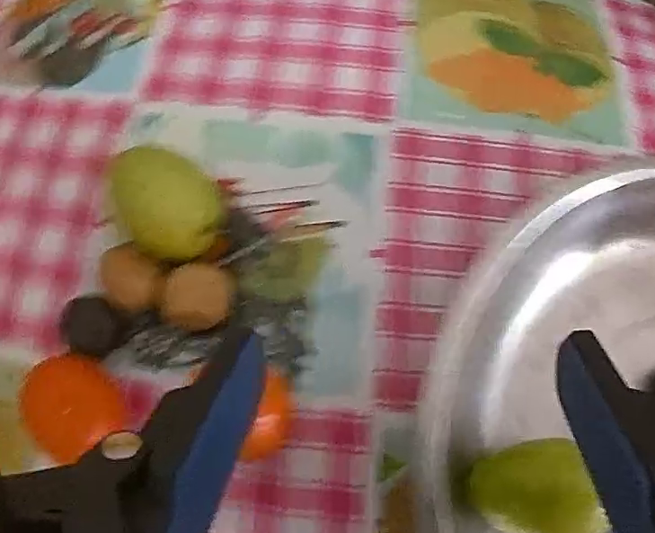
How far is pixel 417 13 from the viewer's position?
0.26 m

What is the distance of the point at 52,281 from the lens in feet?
0.71

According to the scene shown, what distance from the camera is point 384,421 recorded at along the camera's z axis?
19.8cm

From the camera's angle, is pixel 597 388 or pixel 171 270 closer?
pixel 597 388

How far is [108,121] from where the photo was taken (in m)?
0.24

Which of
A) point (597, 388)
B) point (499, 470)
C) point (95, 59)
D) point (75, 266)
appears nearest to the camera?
point (597, 388)

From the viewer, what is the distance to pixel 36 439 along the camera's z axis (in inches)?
6.68

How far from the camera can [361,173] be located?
23.3 centimetres

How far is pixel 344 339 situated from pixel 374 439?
0.130 feet

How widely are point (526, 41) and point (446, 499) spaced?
0.22 m

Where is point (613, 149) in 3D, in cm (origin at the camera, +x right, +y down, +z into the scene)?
(13.6, -5.4, 23.5)

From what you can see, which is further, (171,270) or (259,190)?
(259,190)

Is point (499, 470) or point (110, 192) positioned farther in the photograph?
point (110, 192)

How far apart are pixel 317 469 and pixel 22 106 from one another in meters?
0.22

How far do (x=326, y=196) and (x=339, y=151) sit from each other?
2.2cm

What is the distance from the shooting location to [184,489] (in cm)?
7.9

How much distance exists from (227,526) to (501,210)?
0.17 meters

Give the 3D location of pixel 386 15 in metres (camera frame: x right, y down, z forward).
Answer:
(0.028, -0.128, 0.260)

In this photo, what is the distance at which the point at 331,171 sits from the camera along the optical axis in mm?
234

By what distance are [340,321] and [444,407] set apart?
2.30 inches

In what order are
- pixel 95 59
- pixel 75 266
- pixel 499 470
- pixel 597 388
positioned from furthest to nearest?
pixel 95 59
pixel 75 266
pixel 499 470
pixel 597 388

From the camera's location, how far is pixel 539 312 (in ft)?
0.68

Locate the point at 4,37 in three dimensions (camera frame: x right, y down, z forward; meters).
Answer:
(-0.193, -0.122, 0.261)
